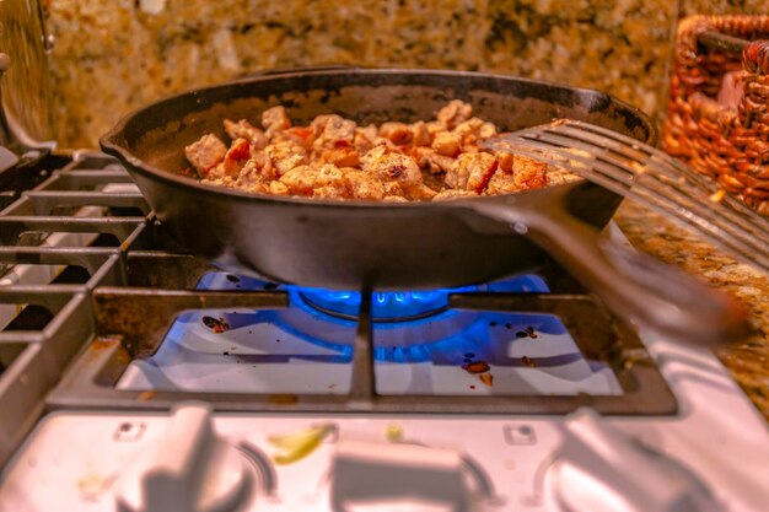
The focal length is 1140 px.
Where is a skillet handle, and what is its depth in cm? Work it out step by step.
Position in the image: (620, 273)
Edge pixels: (471, 201), (741, 337)
Apparent size = √((741 − 471)² + (337 − 201)²) = 302 px
Real size ≈ 12.1 cm
Depth = focal length × real size ÷ apparent size = 1140 × 12.1 ÷ 302 = 45.7 cm
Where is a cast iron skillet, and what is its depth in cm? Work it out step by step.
Position in the image: (405, 226)
Edge pixels: (101, 143), (735, 310)
Apparent size = √((735 − 101)² + (310 − 143)²) = 656 px
Real size ≈ 30.6 cm
Depth = focal length × real size ÷ apparent size = 1140 × 30.6 ÷ 656 = 53.2 cm
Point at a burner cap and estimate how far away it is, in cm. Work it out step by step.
Position in the image: (380, 303)
Edge pixels: (299, 296), (473, 289)
Apparent size = √((473 − 299)² + (296 − 289)²) = 174 px
Real size ≈ 9.1 cm
Depth = focal length × real size ÷ apparent size = 1140 × 9.1 ÷ 174 = 59.6 cm
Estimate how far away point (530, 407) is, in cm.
48.7
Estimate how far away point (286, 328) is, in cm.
58.9
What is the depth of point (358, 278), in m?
0.532
